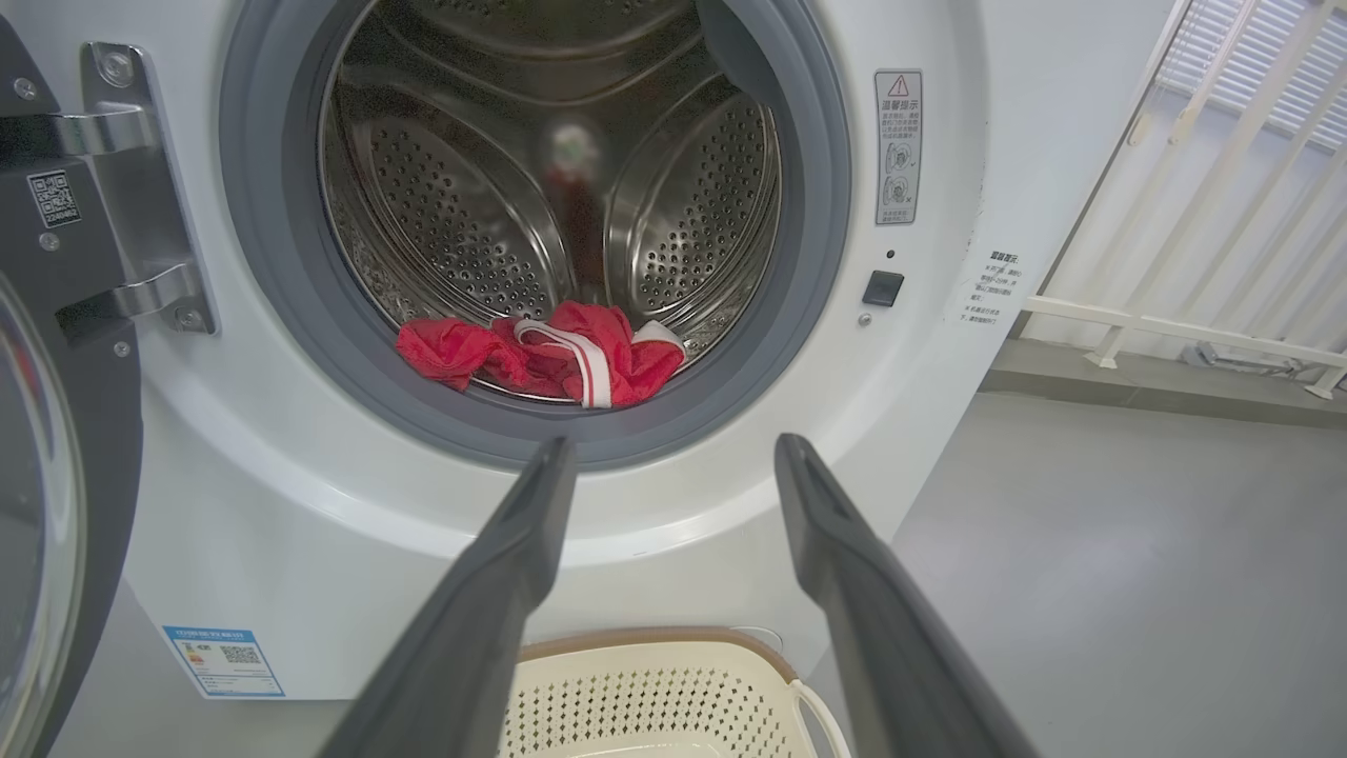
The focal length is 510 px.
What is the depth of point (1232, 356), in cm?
170.8
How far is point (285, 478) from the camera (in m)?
0.337
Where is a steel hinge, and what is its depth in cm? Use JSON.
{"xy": [137, 188], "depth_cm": 23.2}
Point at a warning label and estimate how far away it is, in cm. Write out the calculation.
Pixel: (899, 146)
Endpoints: (899, 70), (899, 224)
Size in pixels = 224 - 70 = 154 px
Actual size ~ 8.4 cm
Depth = focal length * actual size / size in pixels = 510 * 8.4 / 154 = 27.8 cm
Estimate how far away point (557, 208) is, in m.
0.623
